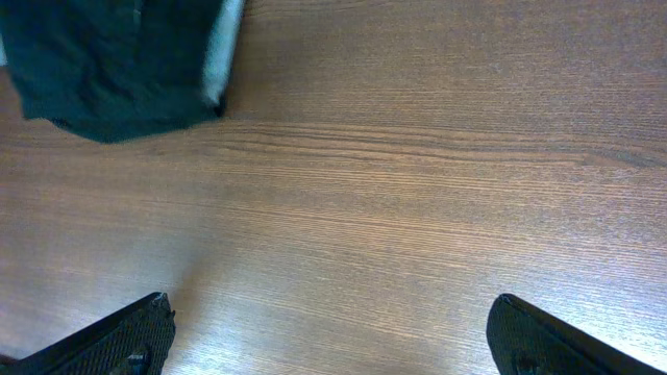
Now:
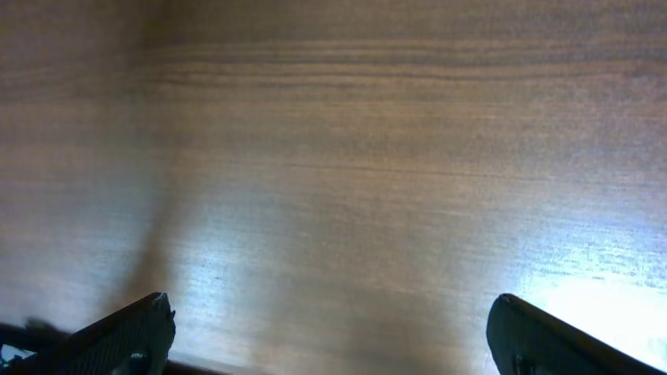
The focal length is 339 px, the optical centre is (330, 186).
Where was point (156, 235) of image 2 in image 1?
[190, 275]
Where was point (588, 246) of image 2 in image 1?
[566, 299]
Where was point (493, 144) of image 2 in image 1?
[483, 209]
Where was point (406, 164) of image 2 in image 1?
[414, 222]
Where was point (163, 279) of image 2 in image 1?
[187, 316]
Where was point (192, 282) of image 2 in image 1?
[214, 321]
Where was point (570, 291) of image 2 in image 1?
hidden
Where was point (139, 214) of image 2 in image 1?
[178, 254]
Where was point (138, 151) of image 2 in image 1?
[190, 200]
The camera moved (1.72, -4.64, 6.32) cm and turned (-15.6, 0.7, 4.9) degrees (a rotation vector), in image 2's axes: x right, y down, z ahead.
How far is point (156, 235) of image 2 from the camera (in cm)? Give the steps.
In image 1: (190, 275)
Lens distortion: small
Corrected for the turn = (190, 275) rotated by (15.6, -0.7, -4.9) degrees = (194, 192)
Parallax in y = 192 - 235 = -43 px
Pixels from centre = 192 - 186 = 6 px
Depth = (focal length * move down - pixels from centre * move ahead) / parallax = (339 * (-4.64) - 6 * 6.32) / (-43) = (-1572.96 - 37.92) / (-43) = -1610.88 / (-43) = 37.5 cm
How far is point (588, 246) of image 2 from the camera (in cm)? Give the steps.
In image 1: (566, 299)
Lens distortion: small
Corrected for the turn = (566, 299) rotated by (15.6, -0.7, -4.9) degrees = (555, 183)
Parallax in y = 183 - 246 = -63 px
Pixels from centre = 183 - 186 = -3 px
Depth = (focal length * move down - pixels from centre * move ahead) / parallax = (339 * (-4.64) - (-3) * 6.32) / (-63) = (-1572.96 - (-18.96)) / (-63) = -1554 / (-63) = 24.7 cm
